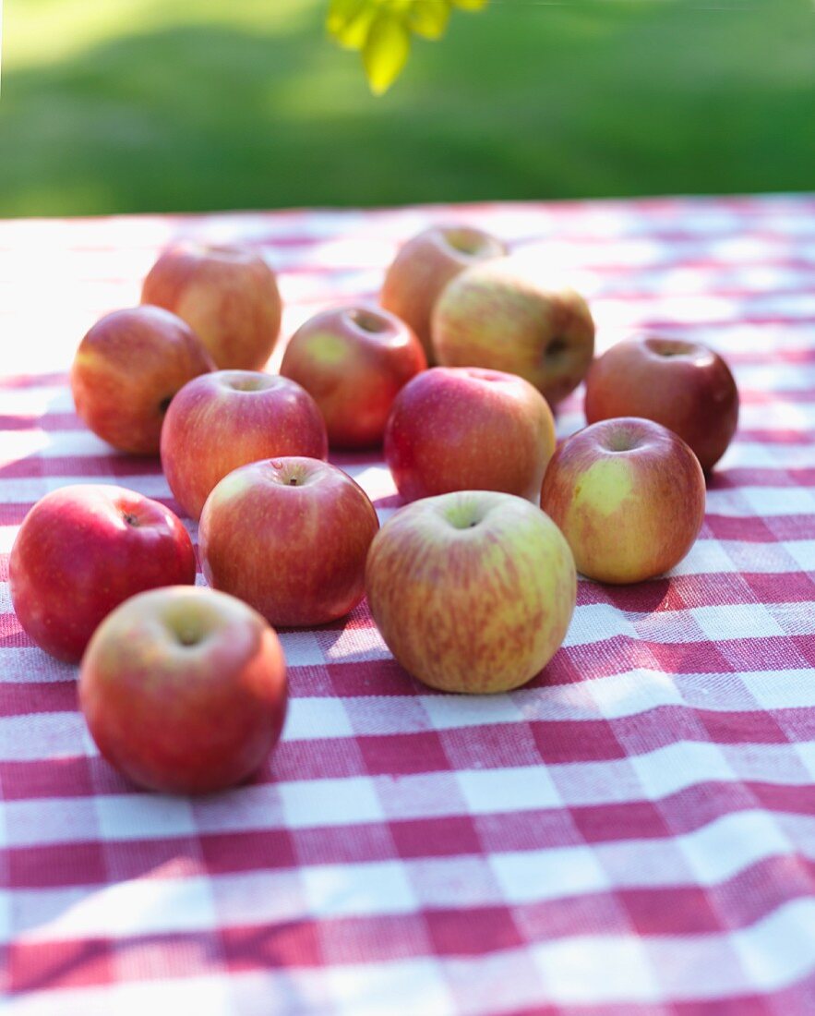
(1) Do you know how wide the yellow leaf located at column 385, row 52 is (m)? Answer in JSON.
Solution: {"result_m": 0.03}
